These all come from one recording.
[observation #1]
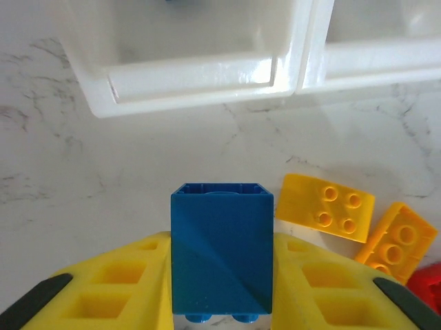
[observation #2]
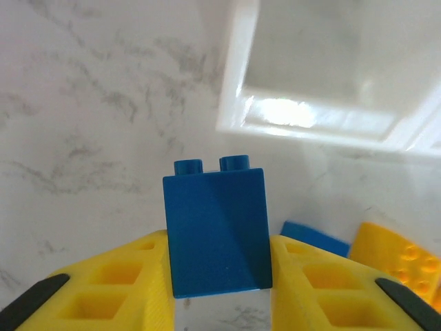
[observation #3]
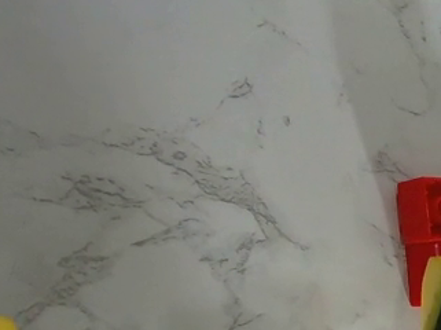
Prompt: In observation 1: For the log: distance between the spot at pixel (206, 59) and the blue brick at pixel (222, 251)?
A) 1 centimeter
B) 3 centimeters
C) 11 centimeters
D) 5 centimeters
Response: C) 11 centimeters

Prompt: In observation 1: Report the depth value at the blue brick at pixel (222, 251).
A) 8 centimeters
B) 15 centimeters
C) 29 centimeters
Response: A) 8 centimeters

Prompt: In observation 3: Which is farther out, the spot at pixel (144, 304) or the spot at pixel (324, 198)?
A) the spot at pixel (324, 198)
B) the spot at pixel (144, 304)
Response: A) the spot at pixel (324, 198)

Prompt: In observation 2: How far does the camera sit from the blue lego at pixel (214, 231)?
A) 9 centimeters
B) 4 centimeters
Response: A) 9 centimeters

